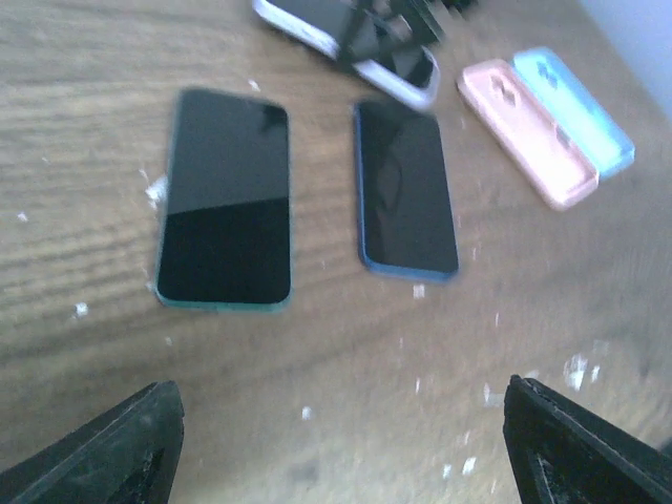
With the gripper as reference, the empty pink case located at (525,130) sits to the right.
Looking down the gripper's axis, the fingertips are behind the empty pink case by 329 millimeters.
